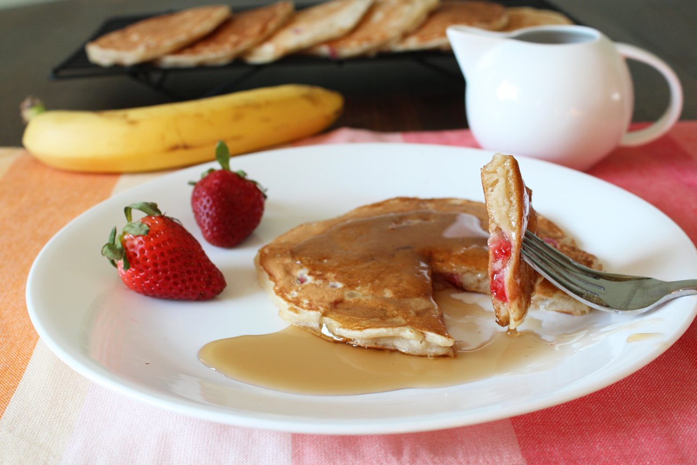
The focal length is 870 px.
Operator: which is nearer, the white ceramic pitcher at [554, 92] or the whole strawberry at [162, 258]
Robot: The whole strawberry.
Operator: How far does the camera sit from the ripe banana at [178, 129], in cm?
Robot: 46.6cm, roughly.
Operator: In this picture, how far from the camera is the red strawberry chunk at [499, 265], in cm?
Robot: Estimated at 29.8cm.
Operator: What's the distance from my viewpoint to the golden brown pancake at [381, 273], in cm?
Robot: It's about 33.1cm away.
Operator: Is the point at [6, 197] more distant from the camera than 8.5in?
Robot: Yes.
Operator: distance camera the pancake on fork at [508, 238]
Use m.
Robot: Looks like 0.296m.
